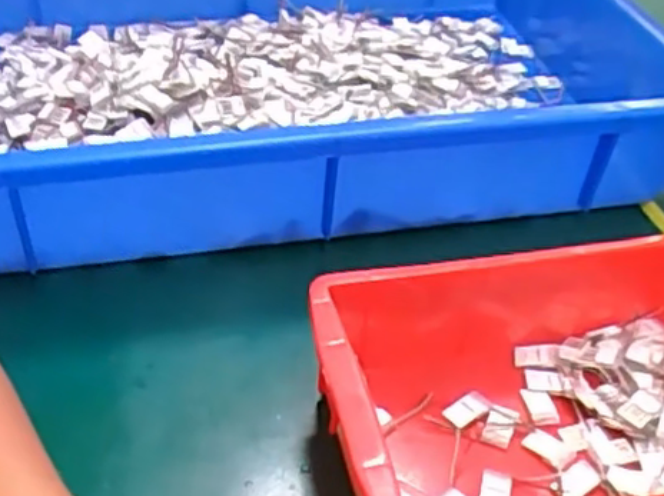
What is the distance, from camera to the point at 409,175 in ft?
1.378

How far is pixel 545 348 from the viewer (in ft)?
1.282

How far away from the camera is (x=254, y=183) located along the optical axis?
0.398m

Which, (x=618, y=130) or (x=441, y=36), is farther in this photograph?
(x=441, y=36)

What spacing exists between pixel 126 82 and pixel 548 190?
23.9cm

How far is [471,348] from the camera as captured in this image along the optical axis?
0.389m

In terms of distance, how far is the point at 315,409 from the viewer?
367mm

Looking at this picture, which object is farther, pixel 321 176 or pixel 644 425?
pixel 321 176

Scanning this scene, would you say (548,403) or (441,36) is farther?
(441,36)

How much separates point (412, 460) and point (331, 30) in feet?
1.006

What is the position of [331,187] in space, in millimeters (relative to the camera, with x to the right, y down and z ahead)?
(0, -29, 415)

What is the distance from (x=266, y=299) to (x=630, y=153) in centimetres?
19.9

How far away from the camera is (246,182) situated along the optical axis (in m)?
0.396

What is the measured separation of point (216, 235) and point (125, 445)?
116mm

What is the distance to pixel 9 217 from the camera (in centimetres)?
37.7

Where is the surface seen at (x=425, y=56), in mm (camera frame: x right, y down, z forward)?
(60, -123, 552)

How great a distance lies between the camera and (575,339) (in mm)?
394

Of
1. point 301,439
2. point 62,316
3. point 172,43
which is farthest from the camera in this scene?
point 172,43

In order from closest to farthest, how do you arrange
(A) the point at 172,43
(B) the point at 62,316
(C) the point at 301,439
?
(C) the point at 301,439 < (B) the point at 62,316 < (A) the point at 172,43

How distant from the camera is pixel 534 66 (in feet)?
1.885

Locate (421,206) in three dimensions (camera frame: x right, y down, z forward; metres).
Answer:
(0.046, -0.021, 0.442)

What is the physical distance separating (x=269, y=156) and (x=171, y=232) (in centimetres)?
6.8

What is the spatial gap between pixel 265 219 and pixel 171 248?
0.049 meters
